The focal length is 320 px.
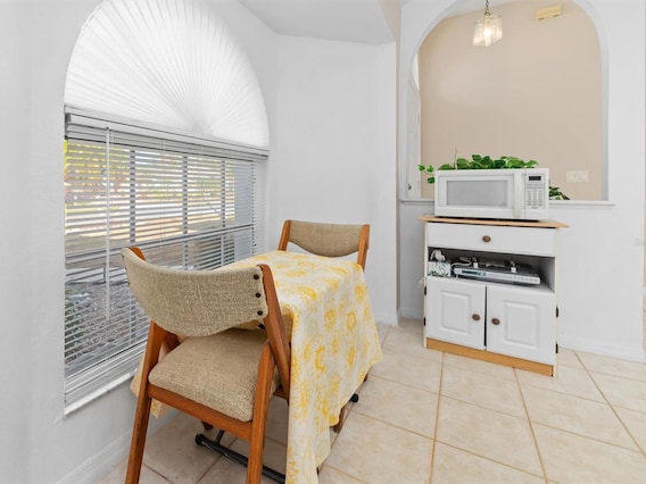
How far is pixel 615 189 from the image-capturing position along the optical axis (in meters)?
2.12

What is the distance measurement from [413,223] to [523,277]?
96 centimetres

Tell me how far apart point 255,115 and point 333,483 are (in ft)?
7.08

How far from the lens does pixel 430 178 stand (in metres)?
2.29

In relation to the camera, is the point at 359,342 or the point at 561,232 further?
the point at 561,232

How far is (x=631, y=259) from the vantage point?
2121mm

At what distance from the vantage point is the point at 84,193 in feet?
3.91

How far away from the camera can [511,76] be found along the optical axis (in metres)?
3.60

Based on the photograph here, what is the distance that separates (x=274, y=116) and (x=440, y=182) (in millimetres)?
1308

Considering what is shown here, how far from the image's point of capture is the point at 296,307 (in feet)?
3.33

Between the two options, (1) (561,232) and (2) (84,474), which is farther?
(1) (561,232)

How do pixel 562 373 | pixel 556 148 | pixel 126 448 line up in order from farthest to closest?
pixel 556 148
pixel 562 373
pixel 126 448

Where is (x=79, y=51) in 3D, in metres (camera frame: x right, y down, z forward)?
(-0.87, -0.68, 1.12)

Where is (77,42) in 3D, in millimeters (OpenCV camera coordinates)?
(-870, -707, 1110)

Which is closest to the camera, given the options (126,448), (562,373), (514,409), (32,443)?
(32,443)

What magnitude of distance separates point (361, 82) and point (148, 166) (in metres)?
1.76

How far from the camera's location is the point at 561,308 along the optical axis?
231 cm

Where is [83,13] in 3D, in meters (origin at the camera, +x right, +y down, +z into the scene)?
(-0.83, -0.79, 1.08)

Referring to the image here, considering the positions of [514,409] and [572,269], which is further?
[572,269]

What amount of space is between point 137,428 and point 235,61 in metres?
2.02

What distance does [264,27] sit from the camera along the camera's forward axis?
7.49 feet

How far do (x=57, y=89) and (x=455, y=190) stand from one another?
82.3 inches

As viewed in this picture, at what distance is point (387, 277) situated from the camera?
8.57ft
